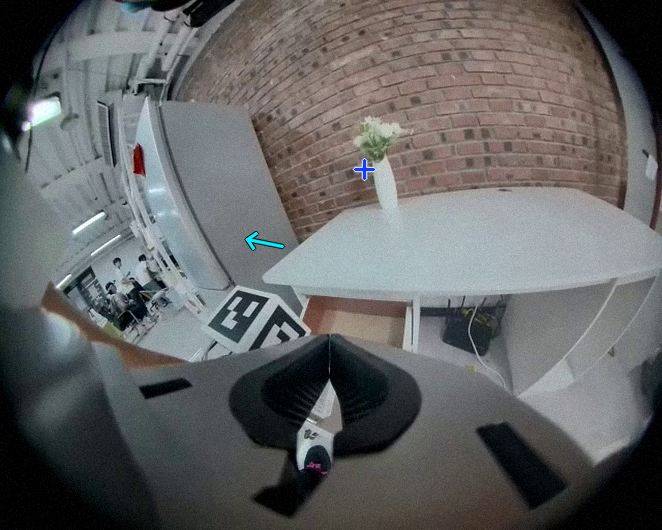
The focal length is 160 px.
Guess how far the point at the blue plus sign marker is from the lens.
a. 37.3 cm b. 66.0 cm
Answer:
b
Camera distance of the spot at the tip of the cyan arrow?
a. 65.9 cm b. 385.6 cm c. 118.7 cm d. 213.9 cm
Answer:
a
